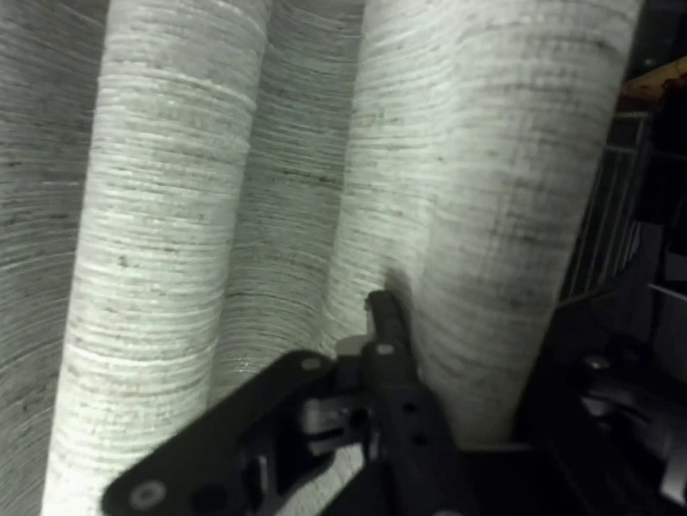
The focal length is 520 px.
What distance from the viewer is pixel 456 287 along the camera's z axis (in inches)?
4.81

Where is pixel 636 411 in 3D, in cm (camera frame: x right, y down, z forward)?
(6.0, 3.2, 11.2)

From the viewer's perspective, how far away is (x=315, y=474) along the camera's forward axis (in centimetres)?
12.1

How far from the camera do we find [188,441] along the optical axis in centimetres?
9.4

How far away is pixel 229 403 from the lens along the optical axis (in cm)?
10.5

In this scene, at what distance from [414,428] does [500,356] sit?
36 millimetres

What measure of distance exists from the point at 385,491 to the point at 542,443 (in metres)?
0.029

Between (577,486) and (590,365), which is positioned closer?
(577,486)

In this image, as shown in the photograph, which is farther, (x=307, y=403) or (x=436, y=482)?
(x=307, y=403)

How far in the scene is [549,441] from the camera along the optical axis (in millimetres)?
91

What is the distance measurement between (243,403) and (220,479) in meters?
0.020

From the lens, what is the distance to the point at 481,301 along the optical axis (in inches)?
4.66

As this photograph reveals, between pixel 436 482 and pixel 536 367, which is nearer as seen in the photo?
pixel 436 482

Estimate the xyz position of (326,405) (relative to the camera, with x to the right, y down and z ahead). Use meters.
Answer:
(-0.004, 0.034, 0.119)

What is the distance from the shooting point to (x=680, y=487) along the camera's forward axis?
0.350 feet

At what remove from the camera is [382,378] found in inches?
4.42

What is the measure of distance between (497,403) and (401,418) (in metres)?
0.028

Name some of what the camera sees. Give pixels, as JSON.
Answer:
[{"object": "folded curtain", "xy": [499, 180]}]
